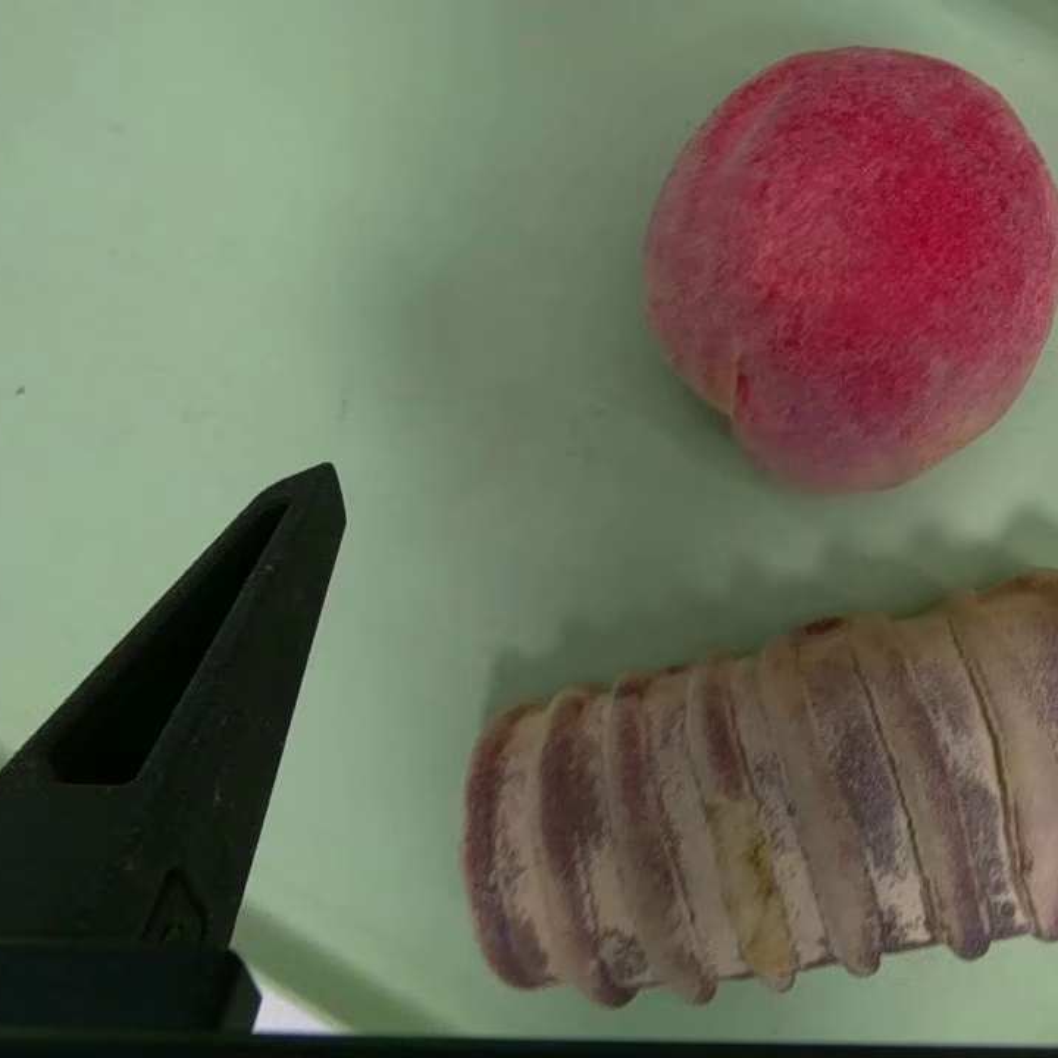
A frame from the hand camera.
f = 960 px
Q: For someone standing behind the camera and looking the same way, is the peach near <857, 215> to their left or right?
A: Right
Q: The peach should sit in the middle of the final image. Trimming is not allowed, only adding canvas: which side, left or right?
A: Right
Q: Where should a robot be, right or left of the tray near <125, 254>, to pull it away from the side edge of the picture it's nearest?
A: Right
